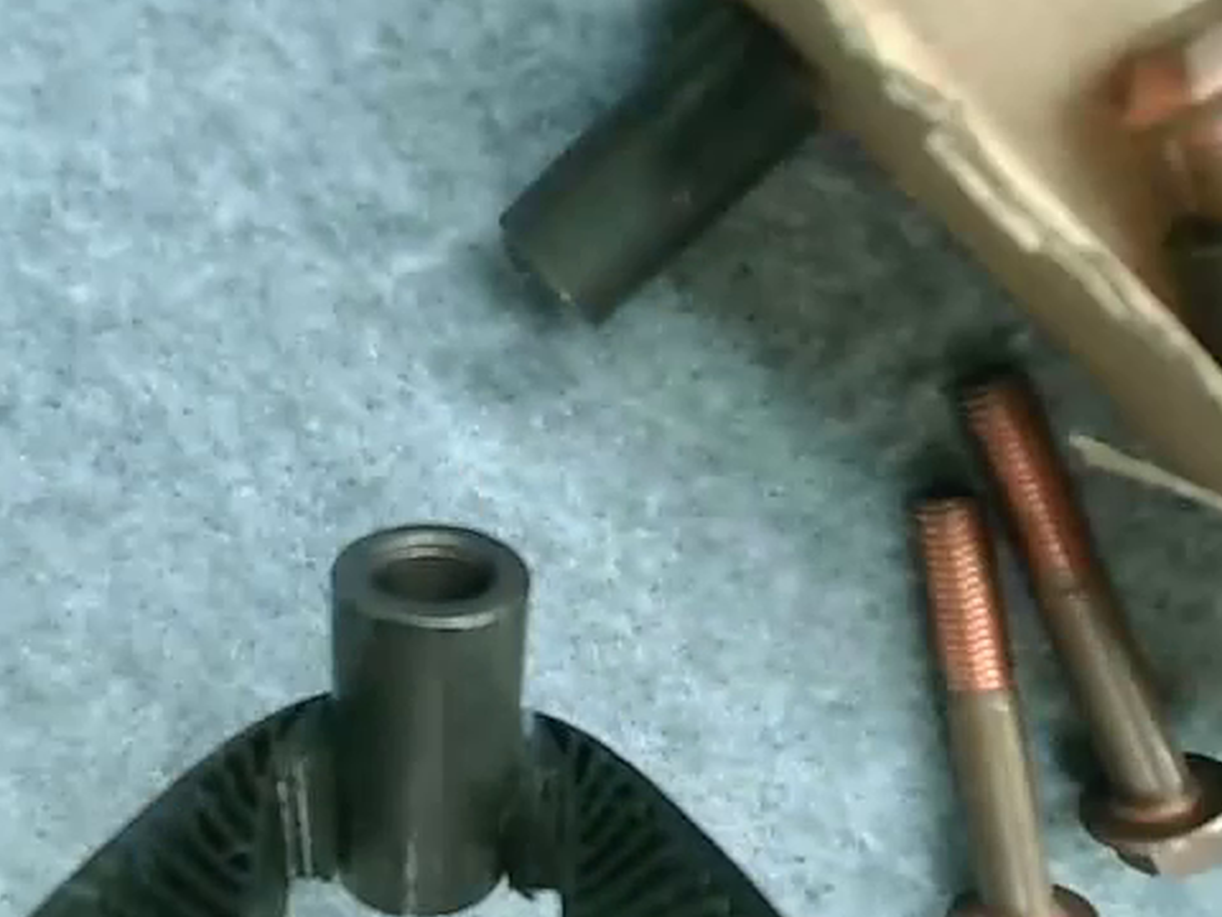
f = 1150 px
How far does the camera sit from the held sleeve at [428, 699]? 105 mm.
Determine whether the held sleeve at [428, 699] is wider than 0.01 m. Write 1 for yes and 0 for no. 1
